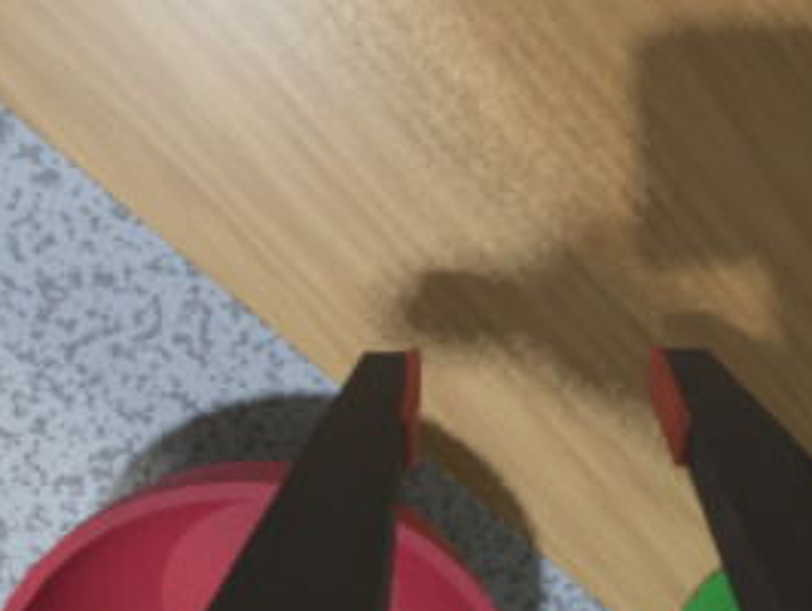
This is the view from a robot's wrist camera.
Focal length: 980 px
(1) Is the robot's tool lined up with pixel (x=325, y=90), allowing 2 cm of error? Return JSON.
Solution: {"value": false}
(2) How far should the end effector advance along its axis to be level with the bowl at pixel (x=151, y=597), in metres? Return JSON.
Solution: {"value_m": 0.03}
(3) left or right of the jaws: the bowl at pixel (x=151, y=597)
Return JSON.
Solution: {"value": "left"}
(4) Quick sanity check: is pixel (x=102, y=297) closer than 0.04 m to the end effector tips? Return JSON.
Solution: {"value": false}
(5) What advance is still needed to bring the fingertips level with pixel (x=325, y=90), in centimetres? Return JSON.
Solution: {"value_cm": 4}
